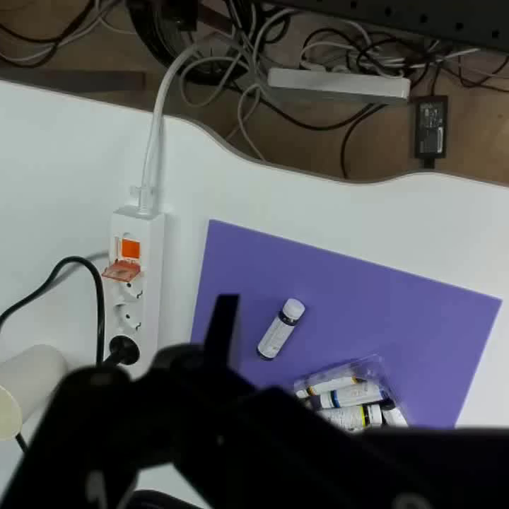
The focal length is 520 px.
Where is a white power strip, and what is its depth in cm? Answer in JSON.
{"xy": [300, 83], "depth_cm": 116.4}
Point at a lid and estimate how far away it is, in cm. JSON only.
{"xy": [293, 308], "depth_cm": 57.0}
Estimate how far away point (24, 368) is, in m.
0.639
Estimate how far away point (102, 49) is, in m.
1.312
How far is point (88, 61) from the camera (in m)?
1.332
